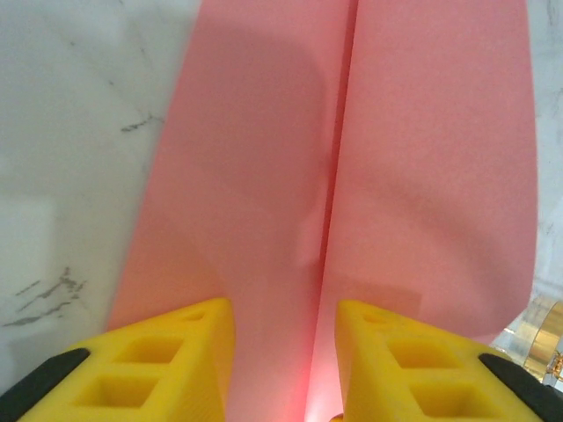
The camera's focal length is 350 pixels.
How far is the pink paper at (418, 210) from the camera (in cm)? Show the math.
Actual span ≈ 5.7 cm
Edges: (334, 200), (535, 226)
Span in the image = √((535 - 334)² + (226 - 200)²) = 203 px
Distance from the camera = focal length × actual span / span in the image = 350 × 5.7 / 203 = 9.8 cm
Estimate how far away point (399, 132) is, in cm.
9.8
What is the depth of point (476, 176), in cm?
9.6
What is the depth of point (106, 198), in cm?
6.6
